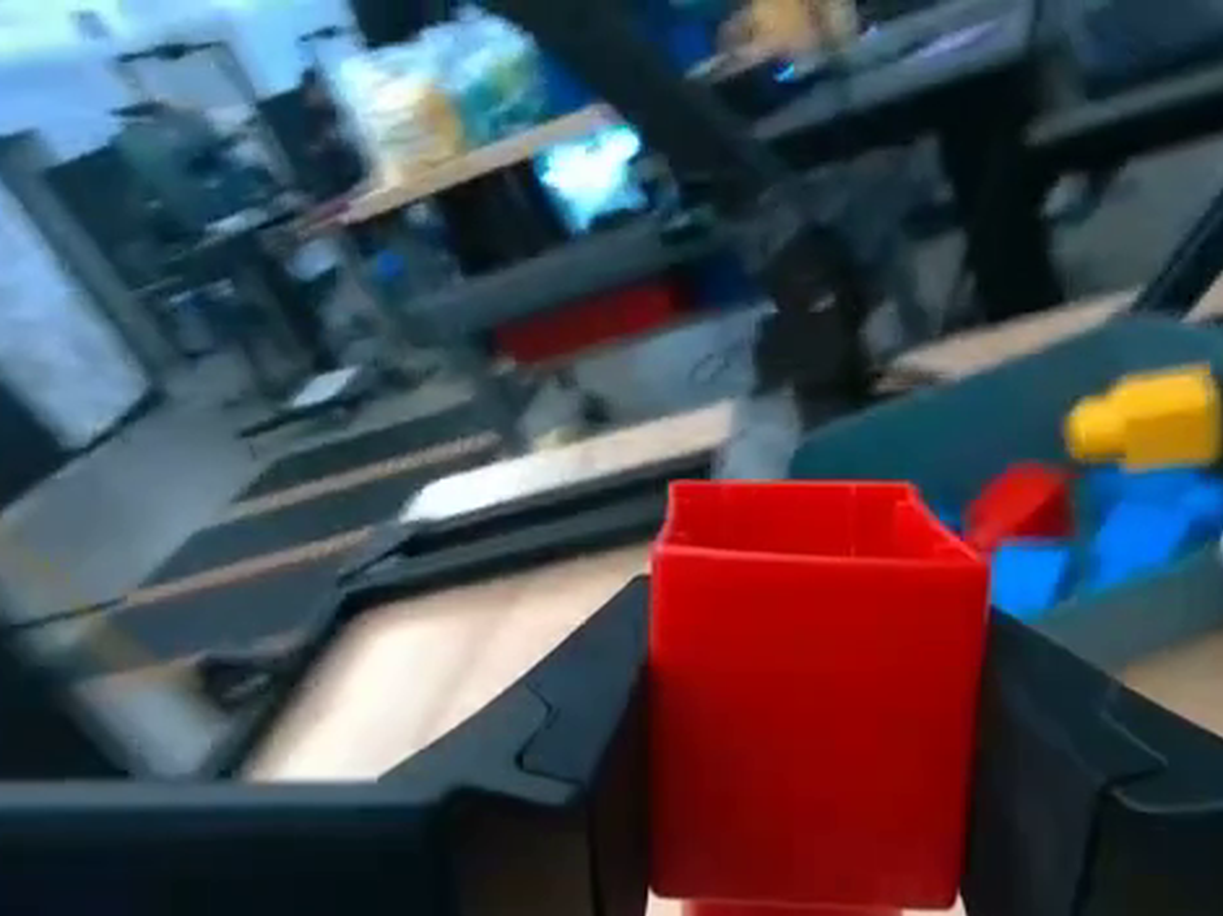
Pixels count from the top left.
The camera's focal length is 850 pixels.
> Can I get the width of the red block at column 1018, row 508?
Approx. 4.7 centimeters
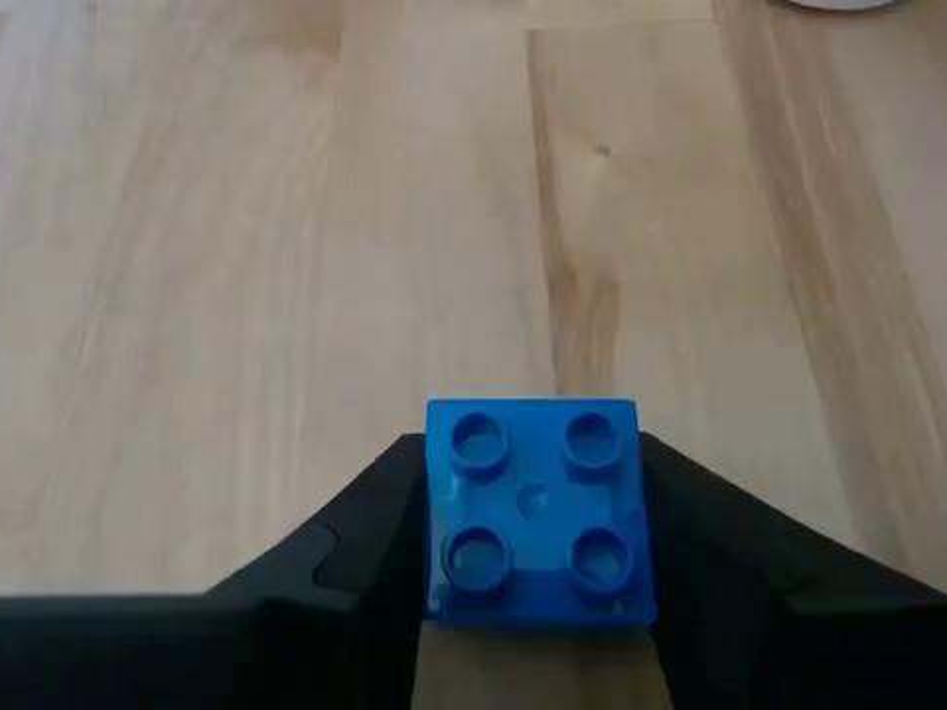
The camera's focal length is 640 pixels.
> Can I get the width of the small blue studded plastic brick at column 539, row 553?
Approx. 2.9 centimeters
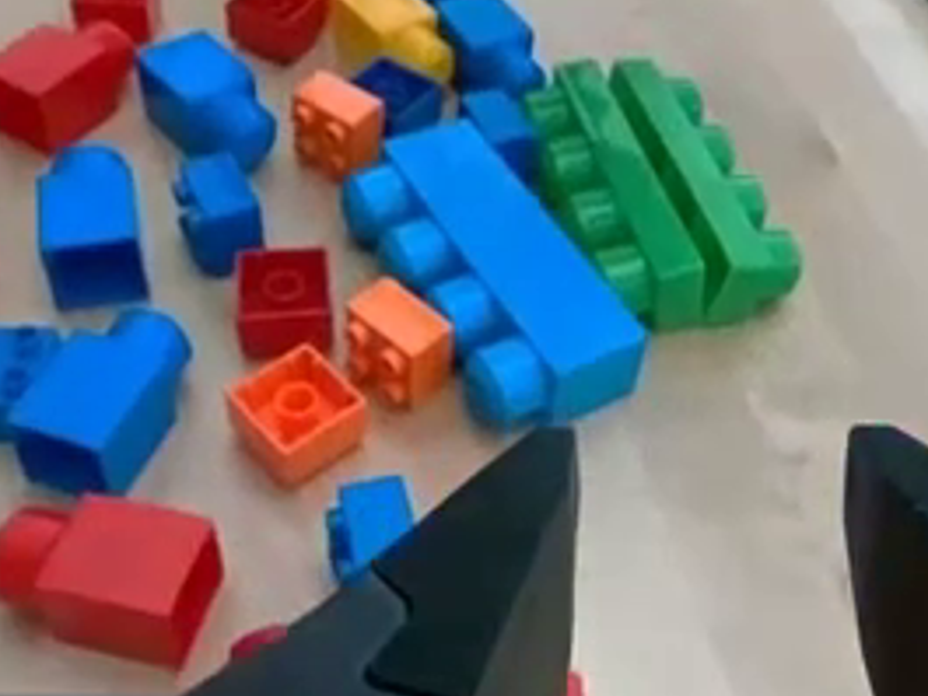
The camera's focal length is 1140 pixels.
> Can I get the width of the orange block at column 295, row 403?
Approx. 3.6 centimeters
